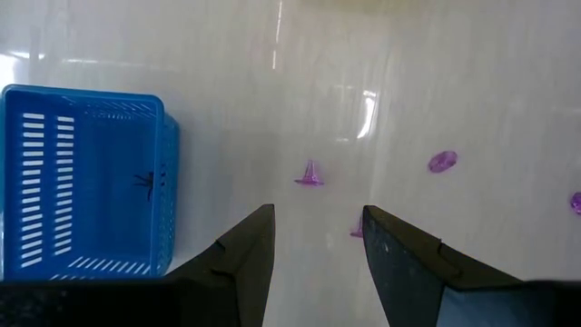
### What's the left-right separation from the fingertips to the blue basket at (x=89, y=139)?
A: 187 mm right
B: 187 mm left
B

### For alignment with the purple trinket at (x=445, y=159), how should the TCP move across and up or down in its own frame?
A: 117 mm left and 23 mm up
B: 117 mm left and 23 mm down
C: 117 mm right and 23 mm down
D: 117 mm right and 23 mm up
C

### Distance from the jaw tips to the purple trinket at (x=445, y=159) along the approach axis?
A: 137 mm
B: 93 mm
A

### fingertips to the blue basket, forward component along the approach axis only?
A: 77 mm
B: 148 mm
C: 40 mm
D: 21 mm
B

